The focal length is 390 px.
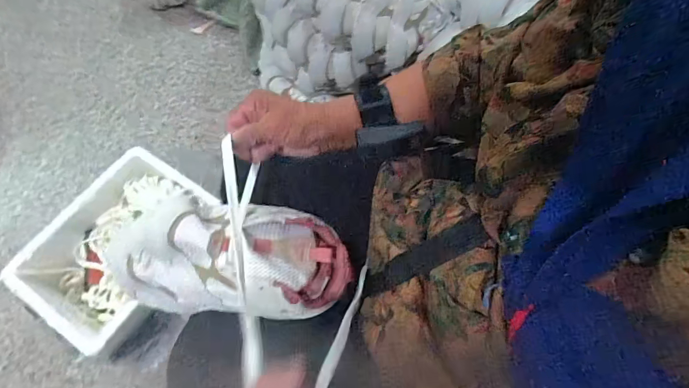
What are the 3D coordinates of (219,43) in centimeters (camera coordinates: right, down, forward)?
(-36.7, -44.3, 114.8)

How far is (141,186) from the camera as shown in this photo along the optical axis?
30.32 inches

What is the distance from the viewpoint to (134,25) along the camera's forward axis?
1.173 m

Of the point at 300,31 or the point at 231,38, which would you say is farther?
the point at 231,38

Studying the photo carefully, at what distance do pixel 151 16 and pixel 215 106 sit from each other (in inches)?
16.46

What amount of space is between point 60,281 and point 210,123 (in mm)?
479

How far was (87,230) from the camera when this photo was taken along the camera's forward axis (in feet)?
2.615

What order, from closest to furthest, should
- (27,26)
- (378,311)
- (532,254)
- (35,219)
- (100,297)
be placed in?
(532,254) < (378,311) < (100,297) < (35,219) < (27,26)

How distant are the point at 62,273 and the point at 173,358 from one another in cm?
53.9

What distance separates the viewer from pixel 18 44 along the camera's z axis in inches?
43.47

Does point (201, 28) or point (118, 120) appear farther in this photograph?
point (201, 28)

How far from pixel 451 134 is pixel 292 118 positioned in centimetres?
16.0

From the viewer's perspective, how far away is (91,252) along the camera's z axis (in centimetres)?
75.4

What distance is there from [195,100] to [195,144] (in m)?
0.144

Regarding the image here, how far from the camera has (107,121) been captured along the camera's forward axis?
1.037m

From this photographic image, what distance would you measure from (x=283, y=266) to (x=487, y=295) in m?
0.204

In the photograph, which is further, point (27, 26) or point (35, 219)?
point (27, 26)

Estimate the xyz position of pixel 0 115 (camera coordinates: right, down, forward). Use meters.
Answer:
(-0.934, -0.214, 1.061)

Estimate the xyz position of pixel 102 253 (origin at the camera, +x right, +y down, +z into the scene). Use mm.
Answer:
(-463, 114, 747)

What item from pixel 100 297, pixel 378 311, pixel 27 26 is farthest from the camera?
pixel 27 26

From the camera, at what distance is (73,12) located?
1202mm

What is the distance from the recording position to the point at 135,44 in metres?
1.155

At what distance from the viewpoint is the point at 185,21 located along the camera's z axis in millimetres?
1187
